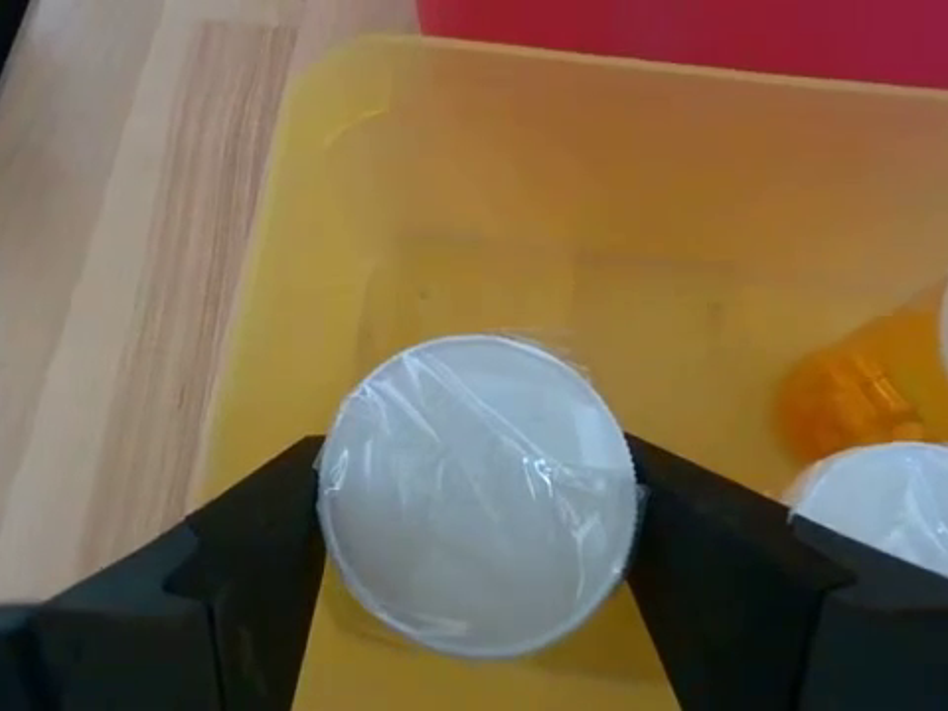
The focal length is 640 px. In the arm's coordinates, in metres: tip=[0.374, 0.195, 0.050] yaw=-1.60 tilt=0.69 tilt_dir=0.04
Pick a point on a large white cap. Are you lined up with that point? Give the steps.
Large white cap: at (913, 496)
Going straight down, the gripper lands at: (476, 461)
Gap right in the image ~ 0.064 m
Gap up in the image ~ -0.008 m
Image right, in the arm's axes = (cos(yaw), sin(yaw)) = (cos(-1.60), sin(-1.60)) = (-0.029, -1.000)
Image up, in the arm's axes = (-sin(yaw), cos(yaw)) = (1.000, -0.029)
Move = gap right * image right + gap up * image up = 0.064 * (-0.029, -1.000) + (-0.008) * (1.000, -0.029) = (-0.010, -0.064) m
Target = tip + move = (0.374, 0.195) + (-0.010, -0.064) = (0.364, 0.131) m
Distance to move = sqrt((-0.010)**2 + (-0.064)**2) = 0.065 m
Lined up (within 0.02 m)? 0.065 >= 0.02, so no
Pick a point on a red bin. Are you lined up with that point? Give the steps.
Red bin: at (921, 42)
Going straight down, the gripper lands at: (476, 461)
Gap right in the image ~ 0.110 m
Gap up in the image ~ 0.101 m
Image right, in the arm's axes = (cos(yaw), sin(yaw)) = (cos(-1.60), sin(-1.60)) = (-0.029, -1.000)
Image up, in the arm's axes = (-sin(yaw), cos(yaw)) = (1.000, -0.029)
Move = gap right * image right + gap up * image up = 0.110 * (-0.029, -1.000) + 0.101 * (1.000, -0.029) = (0.098, -0.113) m
Target = tip + move = (0.374, 0.195) + (0.098, -0.113) = (0.472, 0.082) m
Distance to move = sqrt(0.098**2 + (-0.113)**2) = 0.150 m
Lined up (within 0.02 m)? 0.150 >= 0.02, so no
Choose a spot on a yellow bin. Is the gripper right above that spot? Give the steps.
Yellow bin: at (658, 216)
Going straight down, the gripper lands at: (476, 461)
Gap right in the image ~ 0.048 m
Gap up in the image ~ 0.065 m
Image right, in the arm's axes = (cos(yaw), sin(yaw)) = (cos(-1.60), sin(-1.60)) = (-0.029, -1.000)
Image up, in the arm's axes = (-sin(yaw), cos(yaw)) = (1.000, -0.029)
Move = gap right * image right + gap up * image up = 0.048 * (-0.029, -1.000) + 0.065 * (1.000, -0.029) = (0.064, -0.050) m
Target = tip + move = (0.374, 0.195) + (0.064, -0.050) = (0.438, 0.145) m
Distance to move = sqrt(0.064**2 + (-0.050)**2) = 0.081 m
Lined up (within 0.02 m)? 0.081 >= 0.02, so no
